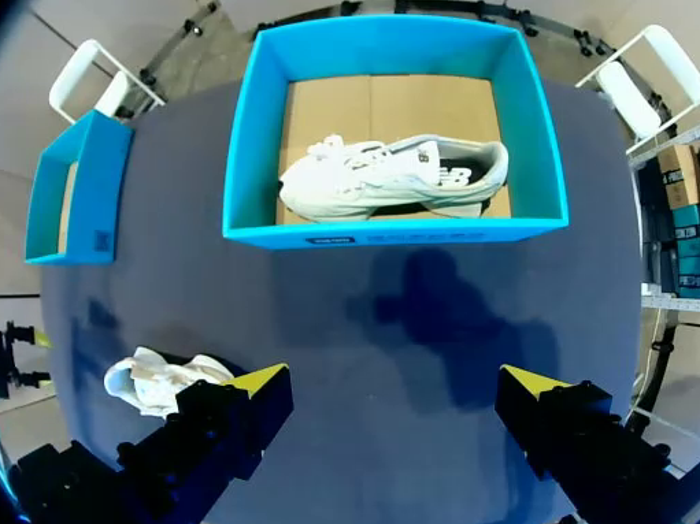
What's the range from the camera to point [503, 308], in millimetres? It's roughly 378mm from the lens.
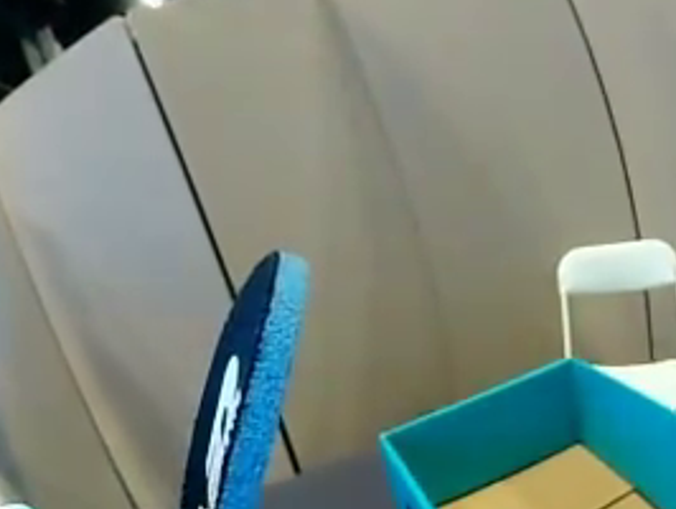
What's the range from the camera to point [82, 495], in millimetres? It's roughly 1844mm from the lens.
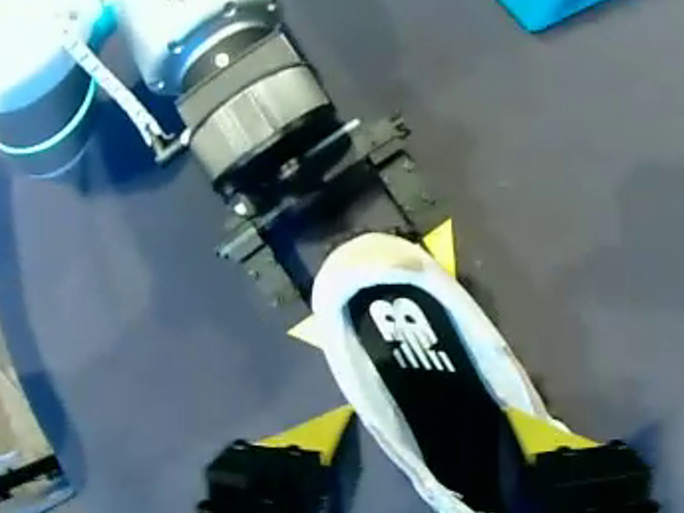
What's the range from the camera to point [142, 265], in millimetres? It's roughly 338mm from the lens.
